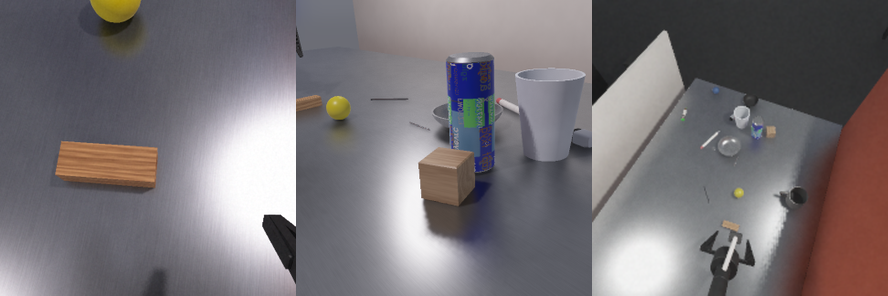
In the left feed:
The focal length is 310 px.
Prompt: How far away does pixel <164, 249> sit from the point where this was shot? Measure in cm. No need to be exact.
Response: 21

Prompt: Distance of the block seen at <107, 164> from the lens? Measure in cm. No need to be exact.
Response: 21

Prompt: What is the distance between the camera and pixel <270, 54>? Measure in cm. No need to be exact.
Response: 25

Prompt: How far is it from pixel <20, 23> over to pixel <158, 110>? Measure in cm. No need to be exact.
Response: 15

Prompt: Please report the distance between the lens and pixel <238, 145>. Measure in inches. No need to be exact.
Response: 9

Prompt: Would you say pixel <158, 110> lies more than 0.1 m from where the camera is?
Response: yep

